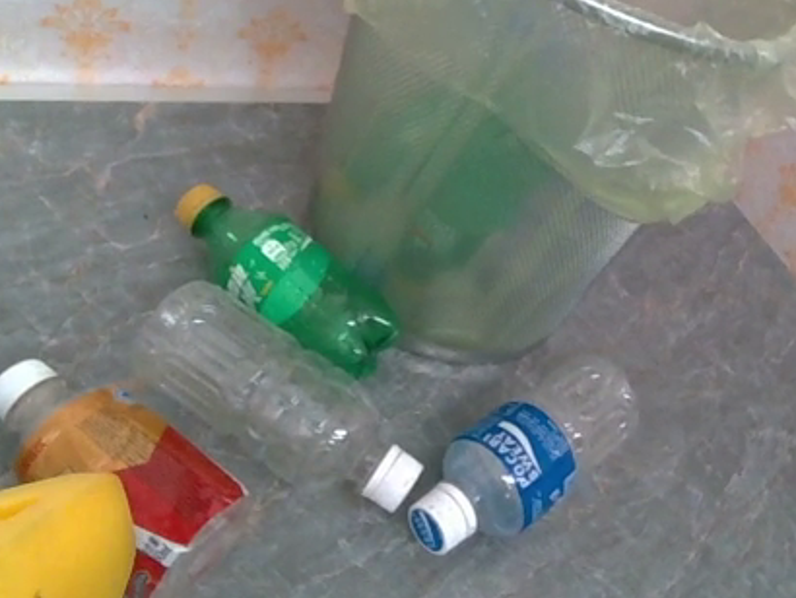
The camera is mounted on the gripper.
Horizontally in the photo, is the path from the blue-capped bottle located at x=511, y=466 to the white-capped bottle located at x=265, y=391 to the right or to the left? left
Across the image, toward the green bottle located at x=261, y=255, which way does the blue-capped bottle located at x=511, y=466 need to go? Left or right? left
As seen in the frame, should the green bottle located at x=261, y=255 be carried up or down to reach the white-capped bottle located at x=265, y=391? down
Given the blue-capped bottle located at x=511, y=466, is the green bottle located at x=261, y=255 down or up from it in the picture? up
